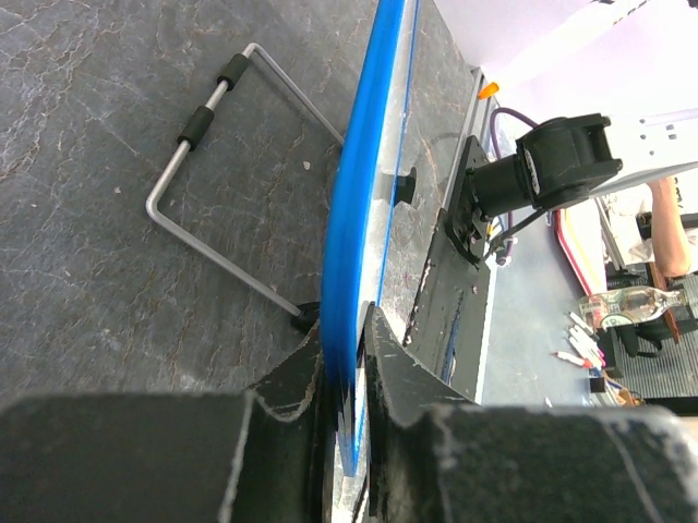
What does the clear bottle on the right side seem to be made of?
Clear glass or plastic

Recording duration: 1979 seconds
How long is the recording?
1979 seconds

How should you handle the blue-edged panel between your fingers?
Keep a steady grip on its edge and move it slowly so that its wire stand doesn't catch on anything.

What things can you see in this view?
I can see a blue-edged panel in my gripper, a bent metal wire stand, a black jointed device, a purple cable, a clear bottle, some markers and part of a person's arm.

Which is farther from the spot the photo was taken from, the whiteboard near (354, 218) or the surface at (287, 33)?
Looks like the surface at (287, 33).

